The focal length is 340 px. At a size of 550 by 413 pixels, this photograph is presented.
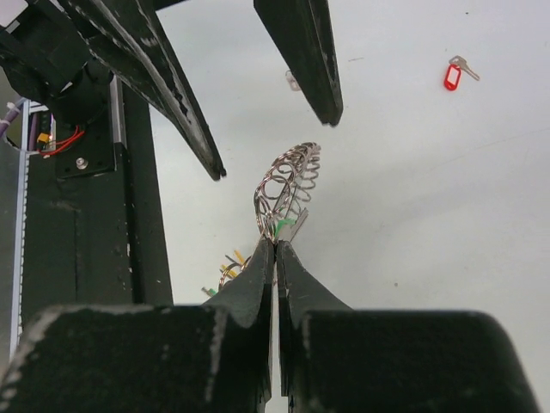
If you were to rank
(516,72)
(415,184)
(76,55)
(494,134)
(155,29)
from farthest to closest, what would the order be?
1. (516,72)
2. (494,134)
3. (415,184)
4. (76,55)
5. (155,29)

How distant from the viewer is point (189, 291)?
1.227 feet

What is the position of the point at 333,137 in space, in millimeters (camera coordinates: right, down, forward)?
(74, -96, 453)

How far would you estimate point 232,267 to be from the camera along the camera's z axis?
15.10 inches

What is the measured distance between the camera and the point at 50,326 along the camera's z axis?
34 mm

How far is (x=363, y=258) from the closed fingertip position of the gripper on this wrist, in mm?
265

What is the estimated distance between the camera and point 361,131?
0.457m

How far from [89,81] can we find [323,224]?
34.1 centimetres

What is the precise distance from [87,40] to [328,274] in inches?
12.46

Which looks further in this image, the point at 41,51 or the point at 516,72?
the point at 516,72

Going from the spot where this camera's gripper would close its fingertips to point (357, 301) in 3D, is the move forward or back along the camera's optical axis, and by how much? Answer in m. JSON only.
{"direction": "forward", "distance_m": 0.224}

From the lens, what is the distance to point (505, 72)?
1.645ft

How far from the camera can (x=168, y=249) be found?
391mm

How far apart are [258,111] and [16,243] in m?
0.336

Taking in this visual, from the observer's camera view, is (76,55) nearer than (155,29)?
No

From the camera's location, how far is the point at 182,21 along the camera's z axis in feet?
1.732

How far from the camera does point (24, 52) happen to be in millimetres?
320

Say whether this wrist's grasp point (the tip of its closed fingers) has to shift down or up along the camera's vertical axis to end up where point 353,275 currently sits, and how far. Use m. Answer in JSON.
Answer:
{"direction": "down", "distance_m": 0.060}

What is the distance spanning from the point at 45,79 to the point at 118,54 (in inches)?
11.14

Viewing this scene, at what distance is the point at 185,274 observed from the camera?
0.381 metres

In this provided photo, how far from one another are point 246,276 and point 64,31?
38.3 cm

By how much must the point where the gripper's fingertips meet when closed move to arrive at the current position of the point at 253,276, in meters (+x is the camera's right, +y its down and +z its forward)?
(-0.006, 0.003, -0.050)

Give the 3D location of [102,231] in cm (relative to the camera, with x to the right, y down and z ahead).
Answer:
(-20.7, 2.7, 39.3)

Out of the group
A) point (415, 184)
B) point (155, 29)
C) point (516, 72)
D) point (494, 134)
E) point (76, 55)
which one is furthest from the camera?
point (516, 72)

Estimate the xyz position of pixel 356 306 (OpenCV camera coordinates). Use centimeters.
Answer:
(8.6, 10.9, 37.1)

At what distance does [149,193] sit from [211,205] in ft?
0.274
